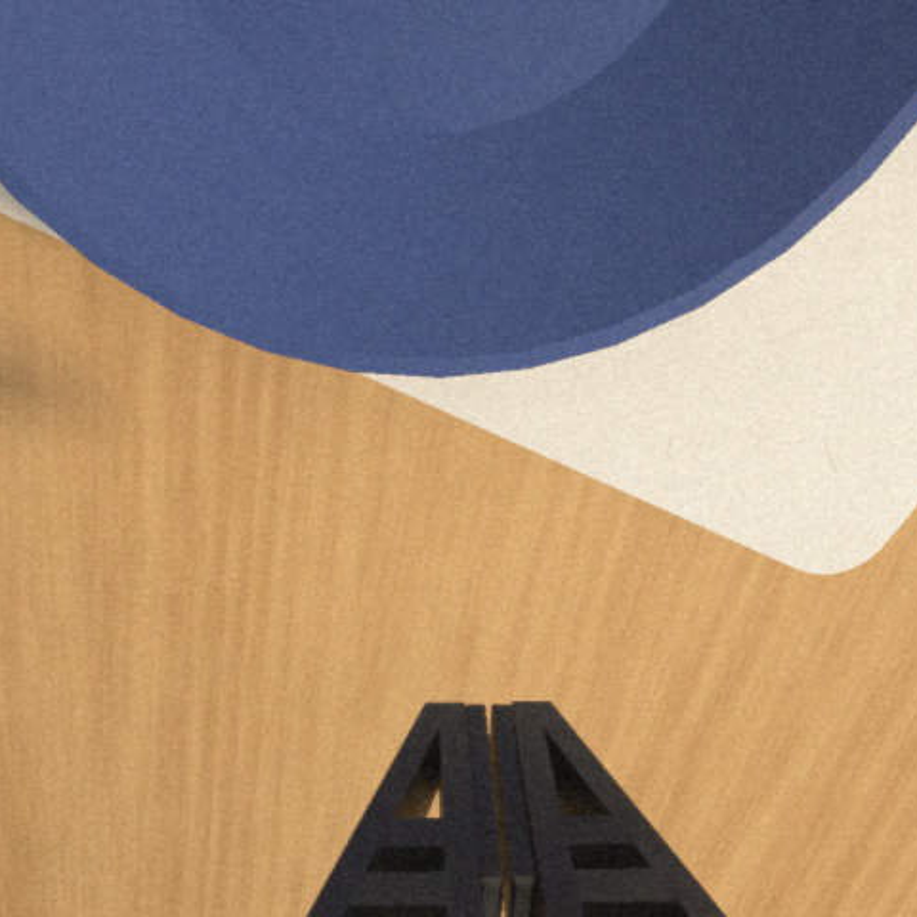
fingers to the point at [715, 728] how far

10.8 cm

Depth reading at the point at [255, 153]?

12.2 cm

Relative to the gripper, is the point at [255, 153] on the left? Answer yes or no.

Yes

In the wrist camera image, does the gripper need to move up or down to point straight at the point at [255, 153]?

Up

